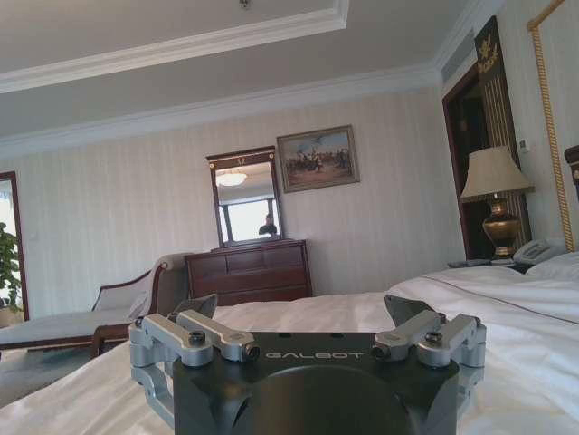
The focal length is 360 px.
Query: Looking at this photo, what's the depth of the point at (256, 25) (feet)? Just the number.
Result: 8.8
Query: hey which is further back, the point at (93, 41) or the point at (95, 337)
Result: point at (93, 41)
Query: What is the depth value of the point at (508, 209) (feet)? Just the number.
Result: 8.1
